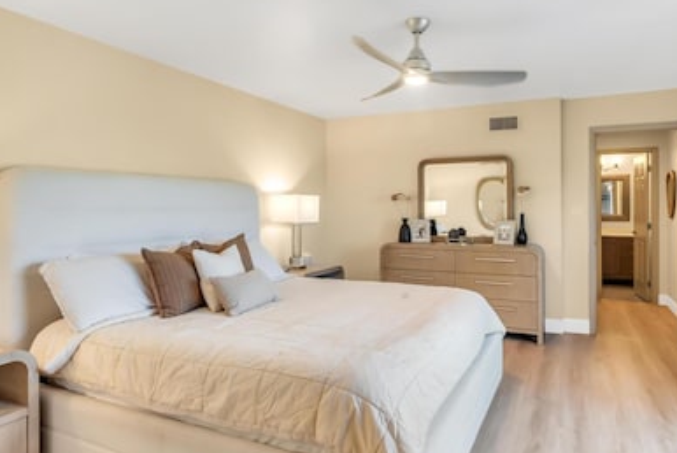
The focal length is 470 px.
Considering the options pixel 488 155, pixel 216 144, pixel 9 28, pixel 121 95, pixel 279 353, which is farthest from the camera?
pixel 488 155

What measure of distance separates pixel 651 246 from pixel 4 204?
694 cm

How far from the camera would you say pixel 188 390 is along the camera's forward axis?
1956 mm

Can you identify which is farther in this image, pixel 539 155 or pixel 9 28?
pixel 539 155

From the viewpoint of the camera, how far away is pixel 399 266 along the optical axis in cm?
494

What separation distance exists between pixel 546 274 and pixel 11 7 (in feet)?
15.5

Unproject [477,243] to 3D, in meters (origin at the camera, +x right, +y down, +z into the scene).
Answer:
(1.49, 0.17, 4.87)

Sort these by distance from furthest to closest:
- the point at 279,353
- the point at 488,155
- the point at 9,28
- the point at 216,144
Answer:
the point at 488,155 > the point at 216,144 > the point at 9,28 > the point at 279,353

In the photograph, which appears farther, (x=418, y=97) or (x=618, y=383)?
(x=418, y=97)

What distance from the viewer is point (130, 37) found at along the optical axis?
303 cm

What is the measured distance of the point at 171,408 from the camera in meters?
2.01

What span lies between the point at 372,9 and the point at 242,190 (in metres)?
2.07

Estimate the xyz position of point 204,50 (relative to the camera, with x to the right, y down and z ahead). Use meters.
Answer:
(-0.92, -1.23, 3.24)

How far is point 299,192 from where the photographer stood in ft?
16.9

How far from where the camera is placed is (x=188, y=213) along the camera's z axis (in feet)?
11.6

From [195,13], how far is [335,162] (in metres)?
3.13

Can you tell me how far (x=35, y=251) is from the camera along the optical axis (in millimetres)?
2626

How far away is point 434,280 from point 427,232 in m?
0.55

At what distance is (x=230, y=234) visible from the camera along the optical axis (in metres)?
3.94

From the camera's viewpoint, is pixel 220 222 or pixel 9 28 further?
pixel 220 222

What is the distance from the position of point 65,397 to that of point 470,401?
1978mm

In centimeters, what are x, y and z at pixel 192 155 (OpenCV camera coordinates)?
(-117, -58, 382)

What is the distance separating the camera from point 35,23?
9.08 ft
